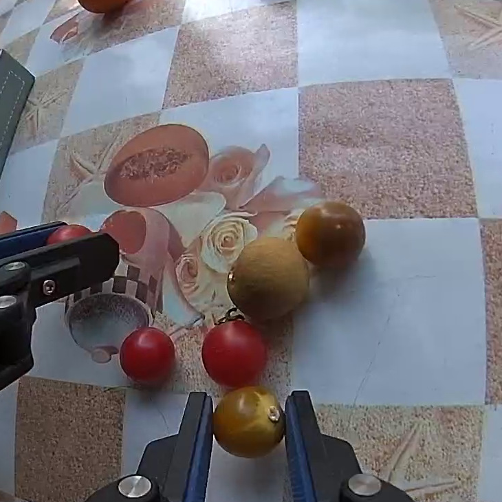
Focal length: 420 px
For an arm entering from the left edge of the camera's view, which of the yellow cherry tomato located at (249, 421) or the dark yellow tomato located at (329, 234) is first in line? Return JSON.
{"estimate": "the yellow cherry tomato"}
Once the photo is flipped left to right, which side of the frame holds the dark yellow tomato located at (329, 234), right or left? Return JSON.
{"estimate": "left"}
